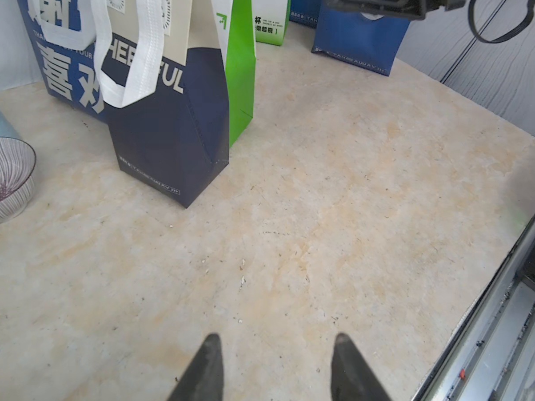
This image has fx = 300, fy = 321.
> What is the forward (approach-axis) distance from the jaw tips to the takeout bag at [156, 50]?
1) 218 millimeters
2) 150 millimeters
1)
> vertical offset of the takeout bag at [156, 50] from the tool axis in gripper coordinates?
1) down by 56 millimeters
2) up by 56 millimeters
2)
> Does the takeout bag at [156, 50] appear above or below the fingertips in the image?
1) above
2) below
1)
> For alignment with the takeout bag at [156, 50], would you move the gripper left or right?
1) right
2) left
2)
